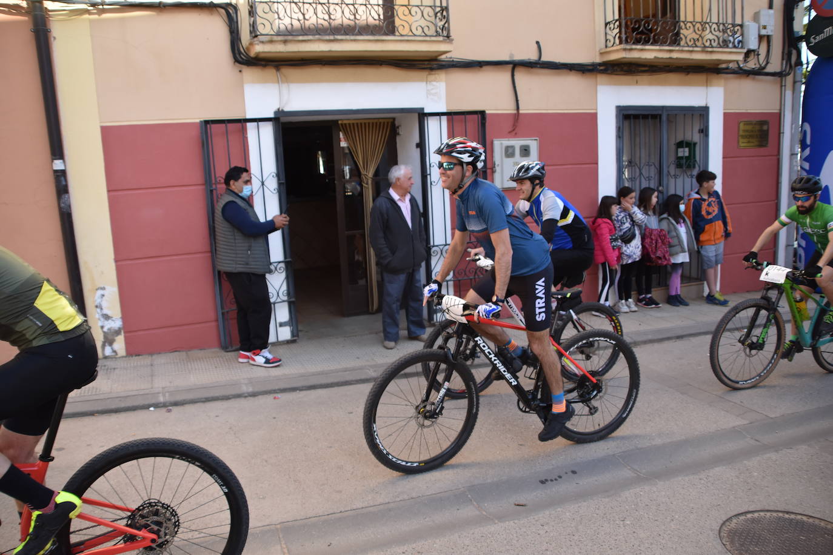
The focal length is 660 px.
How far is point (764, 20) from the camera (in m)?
9.094
